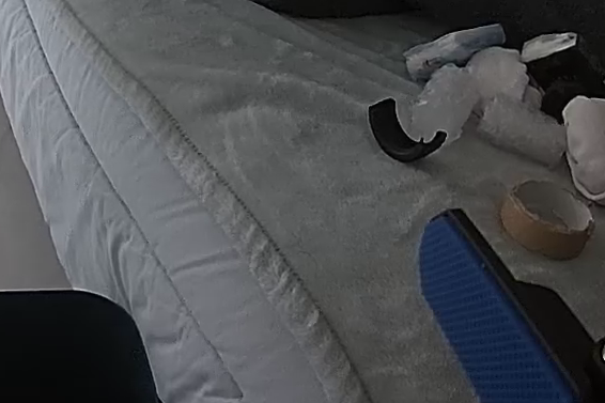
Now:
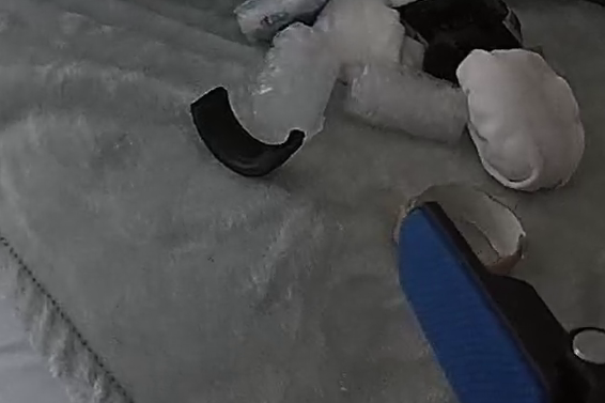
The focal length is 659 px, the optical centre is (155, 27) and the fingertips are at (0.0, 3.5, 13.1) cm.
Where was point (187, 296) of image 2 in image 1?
[351, 228]
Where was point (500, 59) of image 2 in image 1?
[595, 103]
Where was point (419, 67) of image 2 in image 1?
[536, 108]
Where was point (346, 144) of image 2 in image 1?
[475, 153]
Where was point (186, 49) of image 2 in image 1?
[365, 77]
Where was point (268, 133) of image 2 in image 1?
[420, 134]
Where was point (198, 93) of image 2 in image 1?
[374, 101]
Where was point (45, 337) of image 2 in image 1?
[249, 244]
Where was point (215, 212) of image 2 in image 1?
[377, 179]
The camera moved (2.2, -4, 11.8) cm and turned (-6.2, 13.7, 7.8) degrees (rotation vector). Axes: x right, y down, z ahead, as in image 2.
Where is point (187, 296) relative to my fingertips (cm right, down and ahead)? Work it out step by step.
In image 1: (351, 228)
Lens distortion: significant, but it mostly cancels in the depth
Corrected for the turn = (351, 228) rotated by (6.2, -13.7, -7.8) degrees = (204, 129)
Parallax in y = 129 − 296 = -167 px
Pixels from centre = 129 − 27 = 102 px
Depth = (focal length × move down − pixels from centre × move ahead) ÷ parallax = (659 × (-4) − 102 × 11.8) ÷ (-167) = (-2636 − 1203.6) ÷ (-167) = -3839.6 ÷ (-167) = 23.0 cm
Right of the camera ≈ 1.2 cm
Down from the camera ≈ 10.0 cm
From the fingertips = (right, down, depth) − fingertips = (1.2, 10.0, 23.0) − (0.0, 3.5, 13.1) = (1.2, 6.5, 9.9) cm
Between the fingers? no
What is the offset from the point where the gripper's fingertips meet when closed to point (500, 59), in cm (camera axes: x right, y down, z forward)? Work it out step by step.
In image 1: (595, 103)
Lens distortion: too large to triangulate
Depth ≈ 29.0 cm
Right of the camera ≈ 16.9 cm
Down from the camera ≈ 1.6 cm
From the fingertips = (right, down, depth) − fingertips = (16.9, 1.6, 29.0) − (0.0, 3.5, 13.1) = (16.9, -1.9, 15.9) cm
Between the fingers? no
